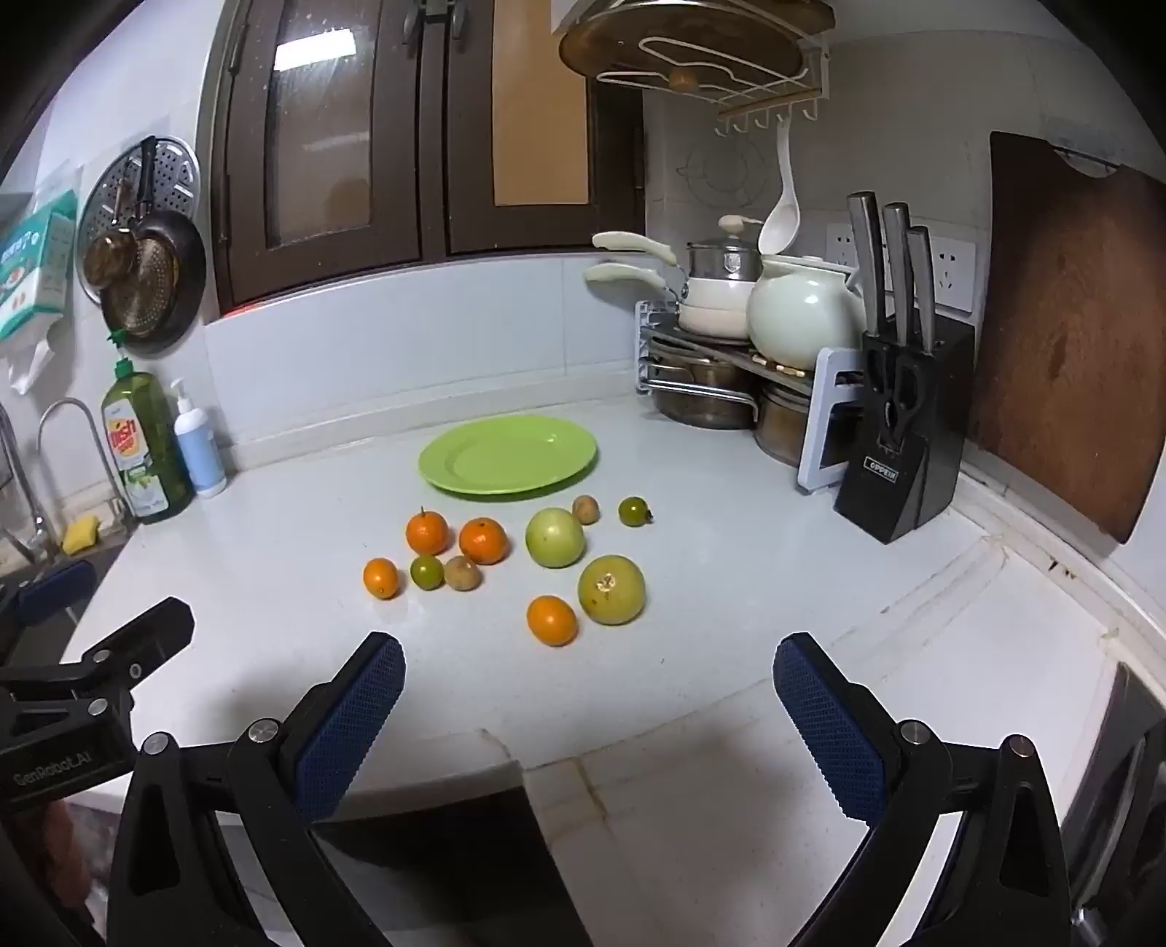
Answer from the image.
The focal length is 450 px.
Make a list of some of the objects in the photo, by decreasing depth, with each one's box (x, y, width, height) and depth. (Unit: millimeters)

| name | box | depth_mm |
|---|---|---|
| green plate | [419, 415, 178, 80] | 562 |
| white ladle | [758, 114, 42, 142] | 487 |
| small brown fruit | [572, 495, 28, 30] | 421 |
| green round fruit | [618, 496, 35, 31] | 418 |
| orange fruit | [405, 508, 45, 47] | 377 |
| black knife block | [834, 315, 141, 228] | 372 |
| orange fruit | [458, 518, 51, 47] | 366 |
| green round fruit | [525, 508, 60, 60] | 358 |
| green round fruit | [410, 555, 34, 36] | 343 |
| small brown fruit | [445, 556, 37, 36] | 340 |
| orange fruit | [362, 557, 37, 43] | 330 |
| green round fruit | [578, 555, 68, 70] | 296 |
| orange fruit | [526, 595, 52, 52] | 291 |

